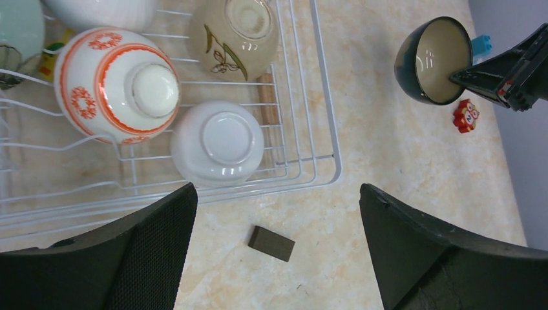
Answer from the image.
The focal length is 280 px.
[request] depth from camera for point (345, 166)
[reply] 466 mm
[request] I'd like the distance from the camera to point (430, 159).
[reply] 564 mm
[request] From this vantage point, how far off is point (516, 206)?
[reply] 682 mm
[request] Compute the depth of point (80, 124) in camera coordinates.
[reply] 241 mm
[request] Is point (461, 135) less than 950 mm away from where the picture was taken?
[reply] yes
